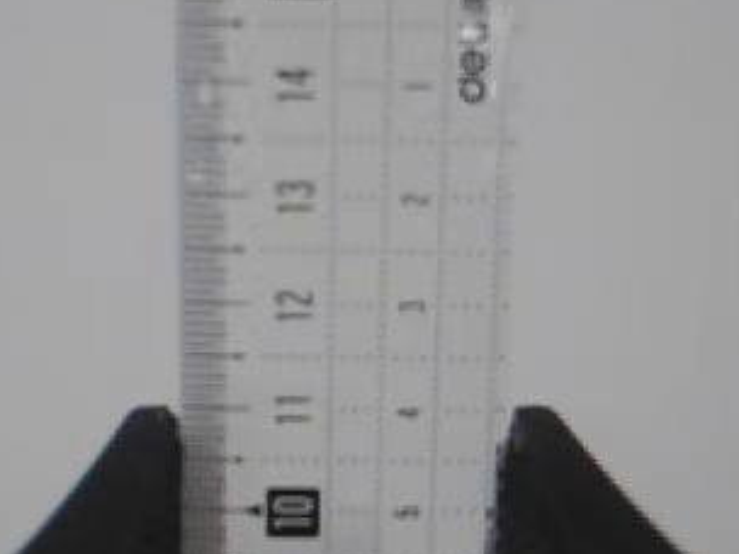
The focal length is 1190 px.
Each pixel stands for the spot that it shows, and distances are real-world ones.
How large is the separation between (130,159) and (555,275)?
0.20 metres

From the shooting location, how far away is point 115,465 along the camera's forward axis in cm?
10.4

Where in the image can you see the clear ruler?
(341, 139)

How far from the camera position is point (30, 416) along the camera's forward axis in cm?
40.6

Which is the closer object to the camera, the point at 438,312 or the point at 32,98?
the point at 438,312

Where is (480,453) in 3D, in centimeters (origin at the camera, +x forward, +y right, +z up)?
(12.0, 1.1, -1.7)

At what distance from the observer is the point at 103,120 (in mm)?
547

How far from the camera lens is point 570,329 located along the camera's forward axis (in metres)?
0.44

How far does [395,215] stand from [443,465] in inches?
1.02

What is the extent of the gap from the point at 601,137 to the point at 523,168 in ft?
0.15

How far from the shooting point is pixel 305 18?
0.355ft

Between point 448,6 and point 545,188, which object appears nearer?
point 448,6

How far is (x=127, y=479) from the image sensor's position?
10.1 centimetres

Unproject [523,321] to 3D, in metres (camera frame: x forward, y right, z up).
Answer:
(0.443, 0.057, -0.016)

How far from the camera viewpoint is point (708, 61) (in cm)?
59.0

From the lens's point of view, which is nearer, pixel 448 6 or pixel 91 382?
pixel 448 6

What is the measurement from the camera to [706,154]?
0.53 metres

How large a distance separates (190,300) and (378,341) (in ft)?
0.06
